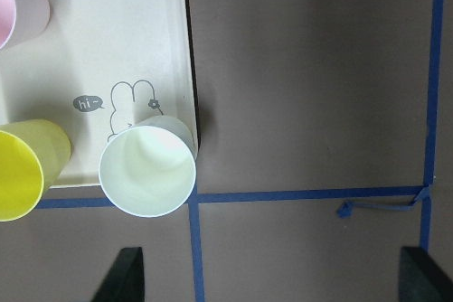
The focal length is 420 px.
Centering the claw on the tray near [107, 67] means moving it 14.3 cm to the left and 6.6 cm up.
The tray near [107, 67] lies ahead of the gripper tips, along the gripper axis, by 24.5 cm.
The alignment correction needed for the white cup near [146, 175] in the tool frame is 10.5 cm to the left and 3.7 cm down.
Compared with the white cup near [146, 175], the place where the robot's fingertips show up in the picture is lower.
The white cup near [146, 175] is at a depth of 39.8 cm.
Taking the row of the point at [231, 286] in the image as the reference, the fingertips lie above it.
